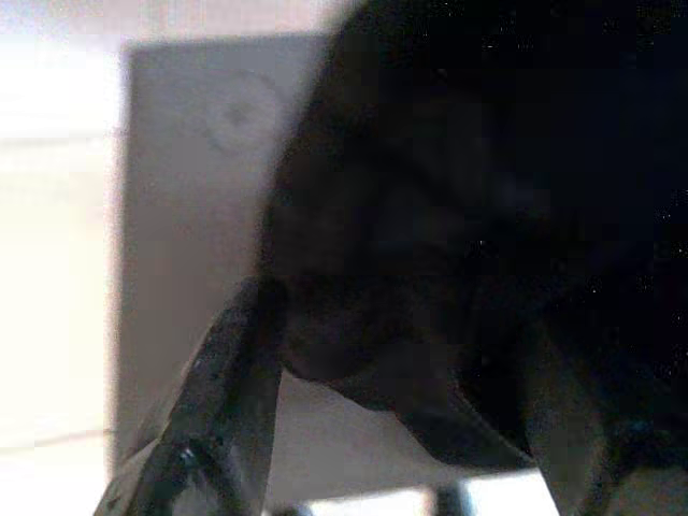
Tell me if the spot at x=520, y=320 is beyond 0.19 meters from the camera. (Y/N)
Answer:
N
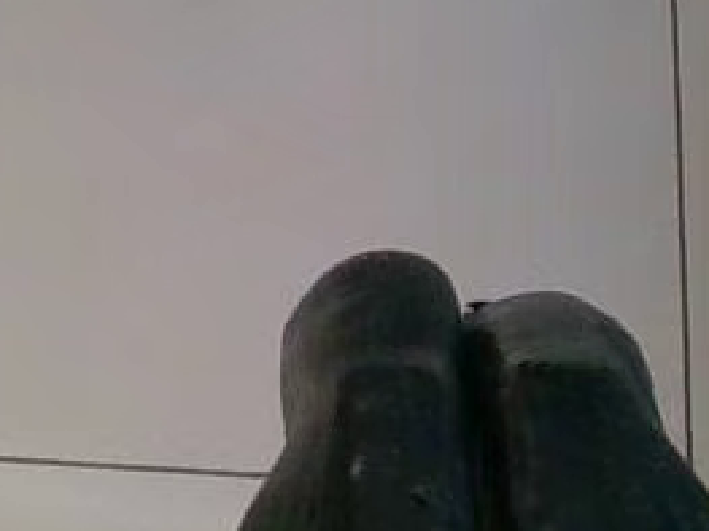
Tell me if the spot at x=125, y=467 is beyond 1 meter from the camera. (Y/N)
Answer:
N
